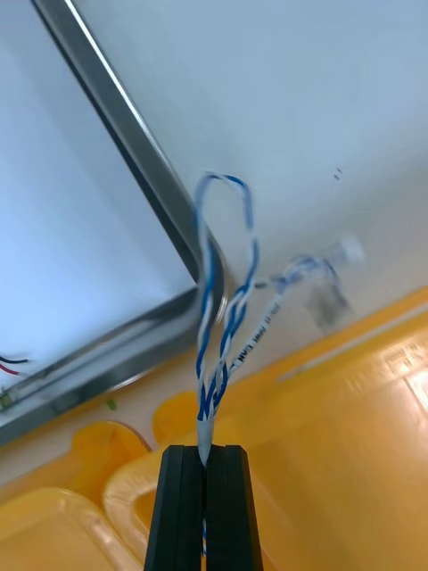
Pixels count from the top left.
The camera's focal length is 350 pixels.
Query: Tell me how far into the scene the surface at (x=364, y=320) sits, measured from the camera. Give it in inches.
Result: Looks like 7.6 in.
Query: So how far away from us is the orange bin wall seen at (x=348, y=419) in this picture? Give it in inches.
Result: About 8.1 in from the camera.
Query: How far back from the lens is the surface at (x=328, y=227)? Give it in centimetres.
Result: Maybe 18.5 cm.
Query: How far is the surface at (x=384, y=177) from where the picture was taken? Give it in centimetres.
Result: 17.6 cm.
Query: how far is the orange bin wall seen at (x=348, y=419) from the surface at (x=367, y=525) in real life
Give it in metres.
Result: I get 0.077 m.
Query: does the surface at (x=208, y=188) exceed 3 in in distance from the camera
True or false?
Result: True
